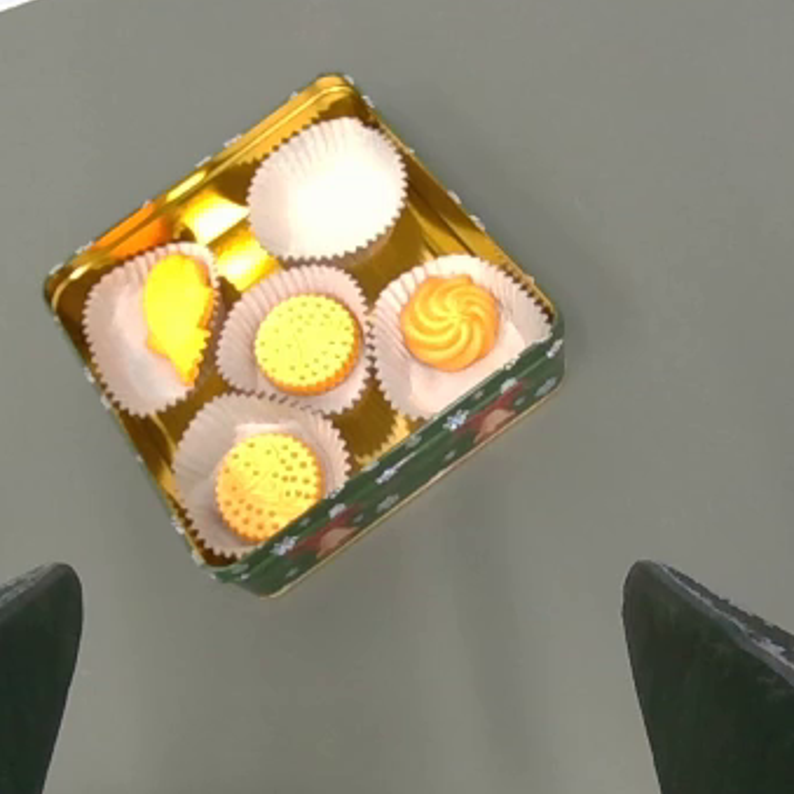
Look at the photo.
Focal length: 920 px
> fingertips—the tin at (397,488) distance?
23.0 cm
